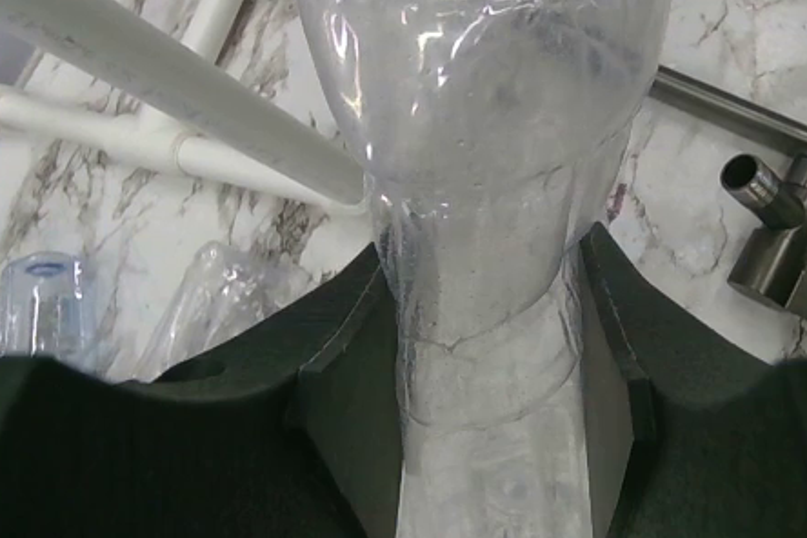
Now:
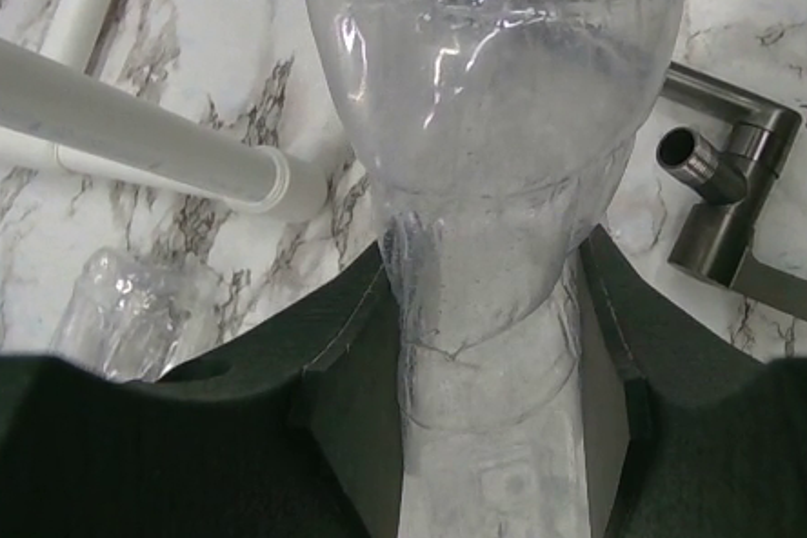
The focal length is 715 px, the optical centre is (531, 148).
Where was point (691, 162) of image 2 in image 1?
[752, 186]
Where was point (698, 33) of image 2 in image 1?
[764, 74]
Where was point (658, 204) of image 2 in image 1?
[720, 228]
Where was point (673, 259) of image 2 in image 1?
[732, 279]
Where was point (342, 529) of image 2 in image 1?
on the gripper
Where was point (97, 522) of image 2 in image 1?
on the gripper
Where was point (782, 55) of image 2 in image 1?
out of view
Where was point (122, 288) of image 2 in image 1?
[228, 275]
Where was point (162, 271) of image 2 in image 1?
[262, 265]
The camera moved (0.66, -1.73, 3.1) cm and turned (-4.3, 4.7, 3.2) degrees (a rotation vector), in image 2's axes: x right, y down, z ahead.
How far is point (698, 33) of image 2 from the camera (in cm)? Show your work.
Match in image 1: (764, 74)
Lens distortion: small
Corrected for the turn = (764, 74) rotated by (4.3, -4.7, -3.2) degrees = (697, 10)
Parallax in y = 10 − 33 = -23 px
Pixels from centre = 10 − 148 = -138 px
Depth = (focal length × move down − pixels from centre × move ahead) / parallax = (715 × (-1.73) − (-138) × 3.1) / (-23) = (-1236.95 − (-427.8)) / (-23) = -809.15 / (-23) = 35.2 cm
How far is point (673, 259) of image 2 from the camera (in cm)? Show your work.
Match in image 1: (732, 279)
Lens distortion: small
Corrected for the turn = (732, 279) rotated by (4.3, -4.7, -3.2) degrees = (674, 213)
Parallax in y = 213 − 259 = -46 px
Pixels from centre = 213 − 148 = 65 px
Depth = (focal length × move down − pixels from centre × move ahead) / parallax = (715 × (-1.73) − 65 × 3.1) / (-46) = (-1236.95 − 201.5) / (-46) = -1438.45 / (-46) = 31.3 cm
